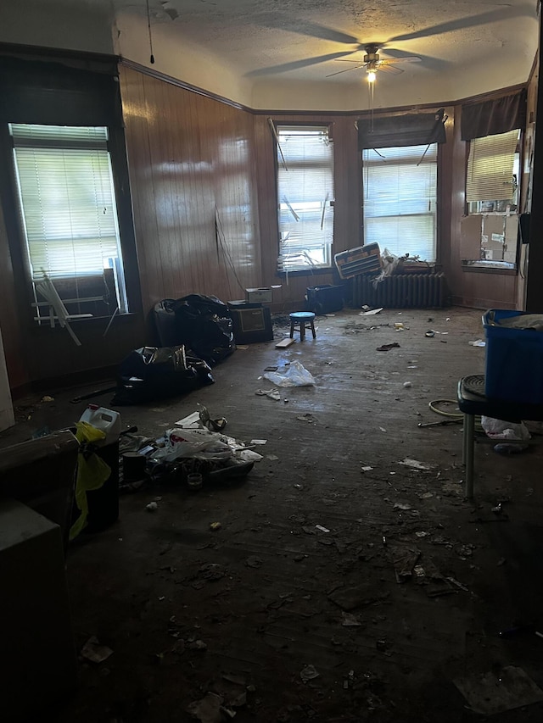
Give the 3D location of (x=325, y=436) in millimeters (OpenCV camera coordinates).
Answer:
(353, 495, 3656)

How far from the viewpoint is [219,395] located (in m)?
4.64

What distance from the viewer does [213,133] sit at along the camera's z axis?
21.9ft

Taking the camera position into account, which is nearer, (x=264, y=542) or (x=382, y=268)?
(x=264, y=542)

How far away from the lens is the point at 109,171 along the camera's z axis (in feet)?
16.9

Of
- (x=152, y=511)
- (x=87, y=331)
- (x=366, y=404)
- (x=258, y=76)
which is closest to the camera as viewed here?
(x=152, y=511)

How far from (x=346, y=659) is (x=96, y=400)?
338cm

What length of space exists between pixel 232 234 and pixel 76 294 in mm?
2652

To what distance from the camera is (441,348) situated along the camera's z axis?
5871 mm

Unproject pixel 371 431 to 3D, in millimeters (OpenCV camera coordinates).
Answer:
(662, 468, 3705)

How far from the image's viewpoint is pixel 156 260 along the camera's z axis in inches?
224

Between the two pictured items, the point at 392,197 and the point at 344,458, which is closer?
the point at 344,458

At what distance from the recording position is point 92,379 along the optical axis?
17.2ft

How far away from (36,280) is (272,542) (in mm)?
3523

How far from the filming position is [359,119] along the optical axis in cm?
848

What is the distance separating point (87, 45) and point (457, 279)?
5.91m

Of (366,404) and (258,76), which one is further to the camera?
(258,76)

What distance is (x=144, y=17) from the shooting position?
16.8 feet

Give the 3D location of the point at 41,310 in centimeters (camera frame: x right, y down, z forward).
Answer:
(-203, -45, 494)

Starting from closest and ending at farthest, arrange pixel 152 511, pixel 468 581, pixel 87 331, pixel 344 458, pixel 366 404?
pixel 468 581, pixel 152 511, pixel 344 458, pixel 366 404, pixel 87 331

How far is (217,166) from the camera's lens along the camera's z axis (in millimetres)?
6781

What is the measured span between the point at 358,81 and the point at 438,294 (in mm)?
3355

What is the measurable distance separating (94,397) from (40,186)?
1892 mm
